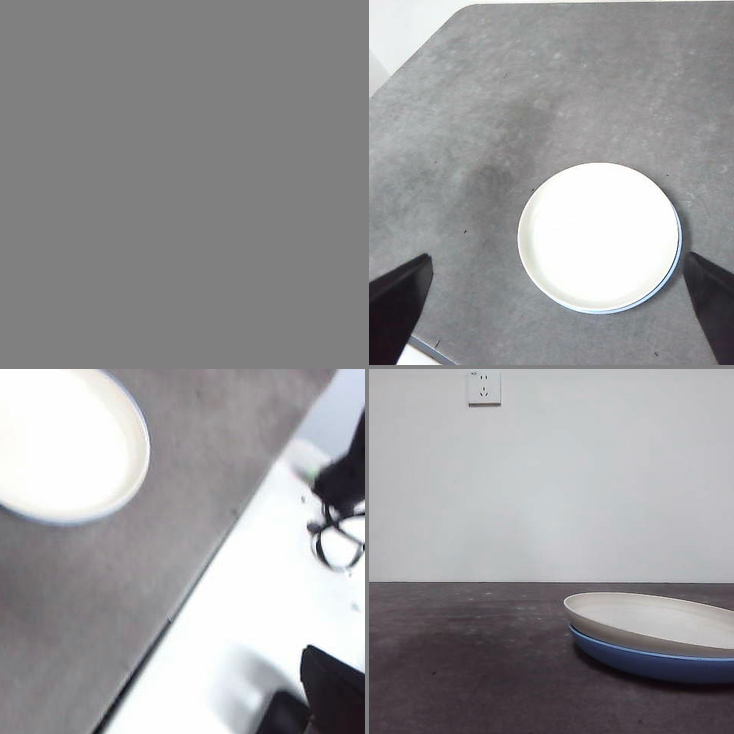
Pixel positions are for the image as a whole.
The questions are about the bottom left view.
- Which way is the white plate at (48, 433) from the fingertips, left or right, and how far?
1) 3.5 inches left
2) 3.5 inches right
- 1
- What's the approach distance from the fingertips to the white plate at (48, 433)?
1) 11.3 inches
2) 8.0 inches
3) 5.7 inches
4) 15.9 inches
- 4
